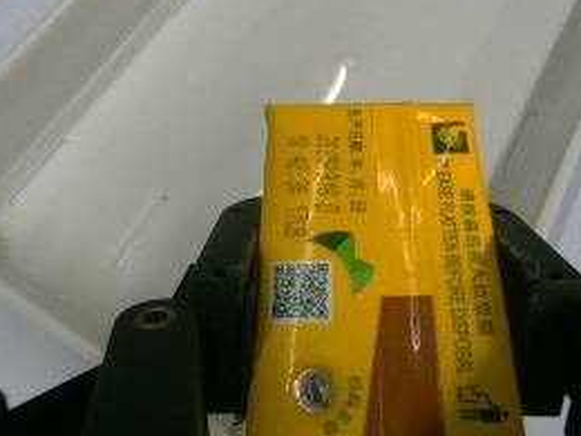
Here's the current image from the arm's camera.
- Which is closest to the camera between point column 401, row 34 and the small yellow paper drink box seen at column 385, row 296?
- Between the small yellow paper drink box seen at column 385, row 296 and point column 401, row 34, the nearer to the camera turns out to be the small yellow paper drink box seen at column 385, row 296.
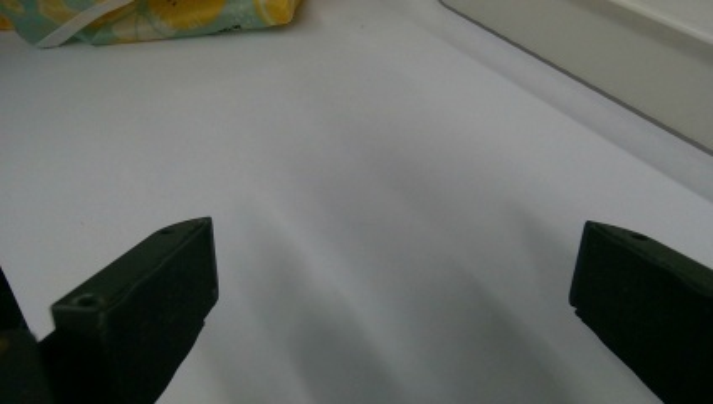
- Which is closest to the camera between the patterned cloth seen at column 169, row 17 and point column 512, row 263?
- Between point column 512, row 263 and the patterned cloth seen at column 169, row 17, the nearer to the camera turns out to be point column 512, row 263.
